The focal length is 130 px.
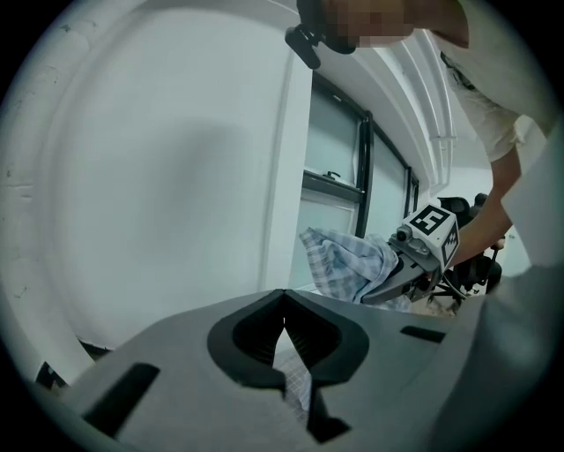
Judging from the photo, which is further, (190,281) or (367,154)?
(367,154)

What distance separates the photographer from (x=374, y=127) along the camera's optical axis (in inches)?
42.10

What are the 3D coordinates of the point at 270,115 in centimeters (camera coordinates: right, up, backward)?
(-3.7, 33.8, -34.0)

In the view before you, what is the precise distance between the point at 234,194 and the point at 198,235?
0.476 ft

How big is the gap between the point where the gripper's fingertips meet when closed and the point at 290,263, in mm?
338

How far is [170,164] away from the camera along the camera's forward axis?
0.829 feet

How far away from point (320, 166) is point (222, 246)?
804mm

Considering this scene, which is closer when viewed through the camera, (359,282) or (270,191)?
(359,282)

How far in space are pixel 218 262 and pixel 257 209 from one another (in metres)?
0.19

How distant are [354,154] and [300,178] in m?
0.96

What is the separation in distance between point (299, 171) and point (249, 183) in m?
0.16

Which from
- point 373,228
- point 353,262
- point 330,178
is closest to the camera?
point 353,262

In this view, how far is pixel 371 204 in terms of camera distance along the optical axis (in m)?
1.23

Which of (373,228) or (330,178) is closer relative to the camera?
(330,178)

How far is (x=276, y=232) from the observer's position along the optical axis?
15.52 inches

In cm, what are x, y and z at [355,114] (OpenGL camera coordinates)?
(65.0, 98.4, -88.9)

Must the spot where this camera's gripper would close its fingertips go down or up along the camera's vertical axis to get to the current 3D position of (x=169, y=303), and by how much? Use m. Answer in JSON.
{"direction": "down", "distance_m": 0.186}

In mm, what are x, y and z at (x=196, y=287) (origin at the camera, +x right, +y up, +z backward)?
(-255, -185, -334)

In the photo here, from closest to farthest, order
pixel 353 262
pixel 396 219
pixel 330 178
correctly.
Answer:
pixel 353 262 < pixel 330 178 < pixel 396 219

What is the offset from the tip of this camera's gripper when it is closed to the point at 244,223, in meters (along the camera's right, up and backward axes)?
(-0.115, 0.057, -0.259)

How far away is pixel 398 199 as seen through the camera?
5.367ft

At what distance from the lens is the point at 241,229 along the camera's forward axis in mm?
368

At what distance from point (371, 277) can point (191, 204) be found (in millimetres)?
393

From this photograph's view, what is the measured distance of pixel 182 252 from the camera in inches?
11.97

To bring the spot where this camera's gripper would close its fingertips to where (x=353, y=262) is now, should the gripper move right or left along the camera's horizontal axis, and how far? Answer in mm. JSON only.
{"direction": "right", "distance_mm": 80}

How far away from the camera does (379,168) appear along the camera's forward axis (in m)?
1.23

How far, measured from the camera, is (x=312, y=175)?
761mm
